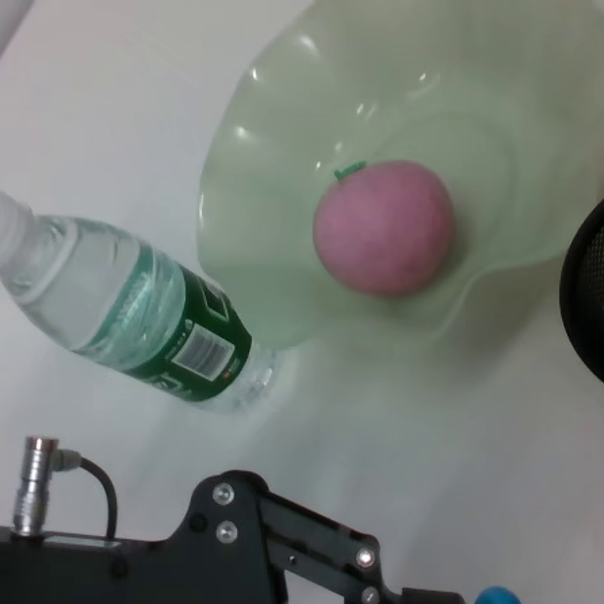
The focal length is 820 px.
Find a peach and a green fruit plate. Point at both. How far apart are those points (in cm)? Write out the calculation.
Peach: pixel (383, 225), depth ≈ 36.1 cm
Green fruit plate: pixel (505, 81), depth ≈ 40.8 cm
Gap across the image ≈ 10.0 cm
Depth gap = 40.8 − 36.1 = 4.7 cm
Straight-line distance = √(gap across the image² + depth gap²) = √(10.0² + 4.7²) = 11.0 cm
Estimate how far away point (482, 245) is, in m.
0.39
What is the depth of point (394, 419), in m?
0.38
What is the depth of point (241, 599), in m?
0.20
